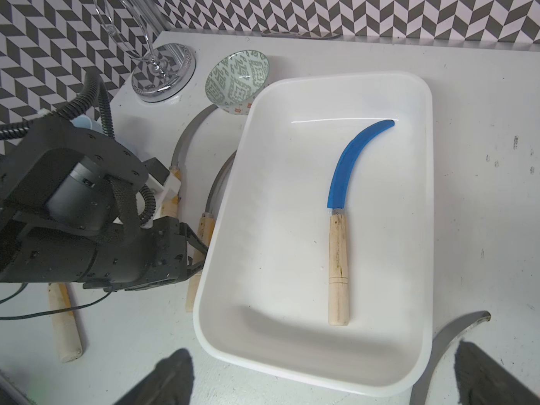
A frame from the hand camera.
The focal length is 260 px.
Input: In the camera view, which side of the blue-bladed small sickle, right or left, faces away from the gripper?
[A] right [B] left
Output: [A] right
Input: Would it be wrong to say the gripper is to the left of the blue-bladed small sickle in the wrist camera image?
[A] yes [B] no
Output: [B] no
